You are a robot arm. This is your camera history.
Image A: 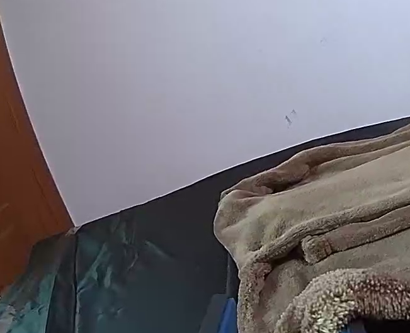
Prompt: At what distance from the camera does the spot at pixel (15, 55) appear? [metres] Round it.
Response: Approximately 1.9 m

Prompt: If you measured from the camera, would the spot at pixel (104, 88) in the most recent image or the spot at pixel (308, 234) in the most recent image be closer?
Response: The spot at pixel (308, 234) in the most recent image

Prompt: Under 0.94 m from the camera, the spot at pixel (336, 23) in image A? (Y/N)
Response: N

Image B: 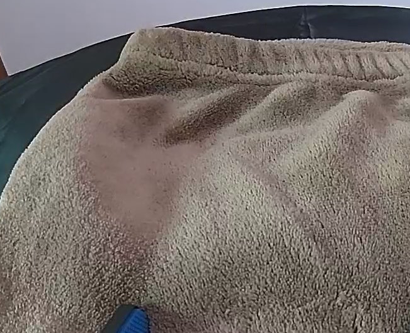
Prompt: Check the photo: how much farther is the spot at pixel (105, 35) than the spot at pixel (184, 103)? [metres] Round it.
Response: Approximately 1.4 m

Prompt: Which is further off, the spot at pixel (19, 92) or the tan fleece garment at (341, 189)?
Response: The spot at pixel (19, 92)

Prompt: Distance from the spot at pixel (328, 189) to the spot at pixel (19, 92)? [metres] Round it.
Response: Approximately 0.4 m

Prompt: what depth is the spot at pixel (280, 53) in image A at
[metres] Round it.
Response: Approximately 1.8 m

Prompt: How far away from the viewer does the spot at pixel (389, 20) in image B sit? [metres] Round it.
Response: Approximately 0.3 m

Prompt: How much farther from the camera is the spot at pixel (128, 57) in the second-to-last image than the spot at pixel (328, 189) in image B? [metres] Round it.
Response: 1.8 m

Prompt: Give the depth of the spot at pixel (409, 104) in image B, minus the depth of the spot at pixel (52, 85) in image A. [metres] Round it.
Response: -1.8 m

